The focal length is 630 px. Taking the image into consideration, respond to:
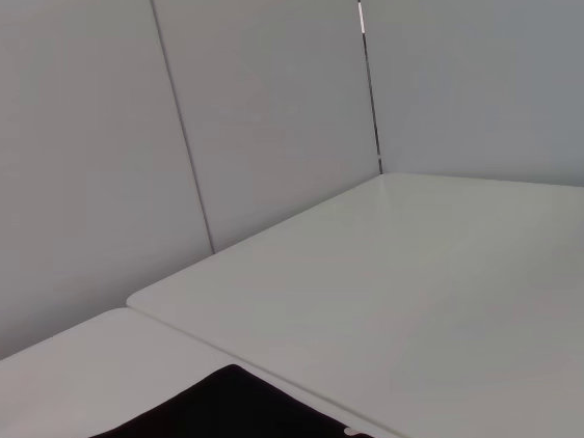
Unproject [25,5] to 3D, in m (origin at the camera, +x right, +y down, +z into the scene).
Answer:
(-0.315, -0.253, 0.754)

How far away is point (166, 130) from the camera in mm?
895

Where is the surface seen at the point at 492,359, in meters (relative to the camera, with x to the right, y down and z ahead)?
(0.180, 0.127, 0.571)

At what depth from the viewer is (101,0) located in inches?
31.74

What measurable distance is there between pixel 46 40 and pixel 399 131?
23.50 inches

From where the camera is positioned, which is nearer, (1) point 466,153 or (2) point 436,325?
(2) point 436,325

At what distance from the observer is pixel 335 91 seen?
42.17 inches

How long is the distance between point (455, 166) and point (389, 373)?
565 millimetres

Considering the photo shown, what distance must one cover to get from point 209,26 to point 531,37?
456 mm

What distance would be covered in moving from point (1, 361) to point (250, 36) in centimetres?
56.2

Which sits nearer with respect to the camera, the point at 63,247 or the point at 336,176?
the point at 63,247

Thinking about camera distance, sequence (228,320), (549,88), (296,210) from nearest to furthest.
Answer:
(228,320)
(549,88)
(296,210)

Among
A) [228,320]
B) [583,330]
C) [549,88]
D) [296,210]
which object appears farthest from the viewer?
[296,210]

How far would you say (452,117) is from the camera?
103.0cm

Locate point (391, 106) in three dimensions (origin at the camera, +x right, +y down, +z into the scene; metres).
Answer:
(0.174, -0.198, 1.104)

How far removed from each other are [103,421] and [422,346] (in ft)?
1.021

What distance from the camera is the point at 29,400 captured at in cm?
65.9

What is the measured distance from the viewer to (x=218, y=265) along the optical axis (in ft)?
2.989

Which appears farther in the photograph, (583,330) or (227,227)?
(227,227)

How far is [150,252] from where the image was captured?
916 millimetres

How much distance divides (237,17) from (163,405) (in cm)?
58.0

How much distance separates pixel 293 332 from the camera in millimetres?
685

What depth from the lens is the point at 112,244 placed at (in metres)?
0.879
